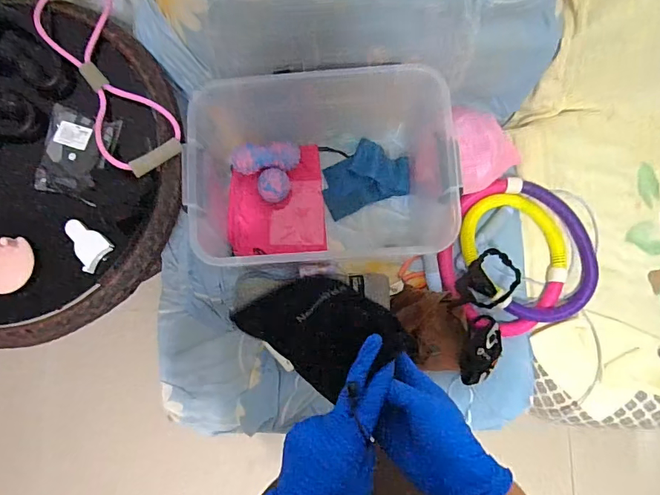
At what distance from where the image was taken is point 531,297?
3.178 feet

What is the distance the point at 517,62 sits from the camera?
0.94 m

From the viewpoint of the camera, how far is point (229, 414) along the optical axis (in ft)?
2.91

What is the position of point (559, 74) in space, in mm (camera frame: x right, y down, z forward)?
(441, -334, 954)

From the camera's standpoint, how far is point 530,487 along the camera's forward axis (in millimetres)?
1280

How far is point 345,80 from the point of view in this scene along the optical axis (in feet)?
3.03

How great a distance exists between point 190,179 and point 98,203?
0.519 feet

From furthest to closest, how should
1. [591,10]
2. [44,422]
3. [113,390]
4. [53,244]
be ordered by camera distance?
1. [113,390]
2. [44,422]
3. [591,10]
4. [53,244]

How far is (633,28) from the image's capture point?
864 mm

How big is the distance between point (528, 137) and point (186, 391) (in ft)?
2.98

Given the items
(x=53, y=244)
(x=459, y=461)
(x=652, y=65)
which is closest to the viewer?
(x=459, y=461)

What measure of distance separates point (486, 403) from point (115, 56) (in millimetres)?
955

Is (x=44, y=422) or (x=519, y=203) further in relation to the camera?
(x=44, y=422)

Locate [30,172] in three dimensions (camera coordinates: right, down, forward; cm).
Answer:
(-51.0, -12.7, 72.3)

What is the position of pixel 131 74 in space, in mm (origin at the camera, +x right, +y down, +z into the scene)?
(-354, -304, 781)

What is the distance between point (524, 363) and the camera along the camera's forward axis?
941 millimetres

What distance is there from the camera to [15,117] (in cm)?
73.9

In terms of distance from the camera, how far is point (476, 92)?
101.4cm

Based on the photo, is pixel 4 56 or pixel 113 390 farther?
pixel 113 390

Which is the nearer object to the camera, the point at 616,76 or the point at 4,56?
the point at 4,56

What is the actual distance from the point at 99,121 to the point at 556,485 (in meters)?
1.44

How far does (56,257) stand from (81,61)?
34.2 cm

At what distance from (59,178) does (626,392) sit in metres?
1.14
